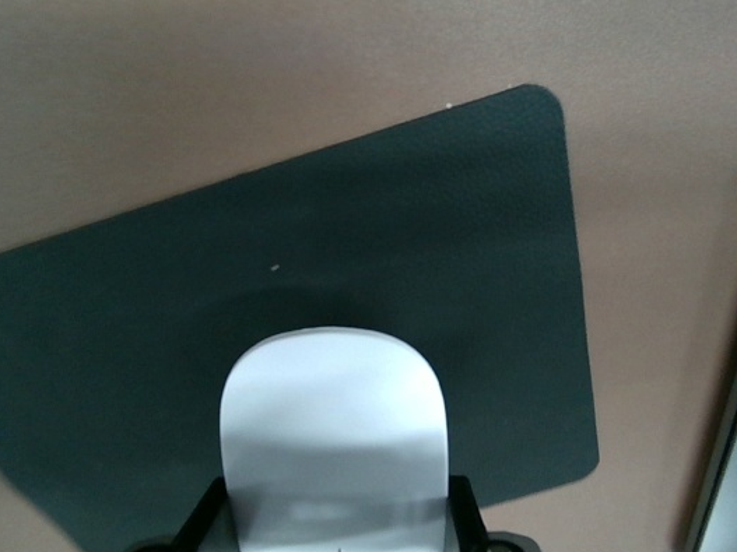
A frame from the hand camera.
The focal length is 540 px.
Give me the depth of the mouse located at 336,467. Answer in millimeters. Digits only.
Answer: 140
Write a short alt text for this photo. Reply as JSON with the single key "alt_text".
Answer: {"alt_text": "A rounded white object between black gripper fingers, over a dark green mat on a tan surface."}
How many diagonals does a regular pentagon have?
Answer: five
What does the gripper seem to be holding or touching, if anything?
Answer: a smooth white object, likely a computer mouse
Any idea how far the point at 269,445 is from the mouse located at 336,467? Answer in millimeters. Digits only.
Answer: 18
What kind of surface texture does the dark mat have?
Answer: a fine, leather-like grain
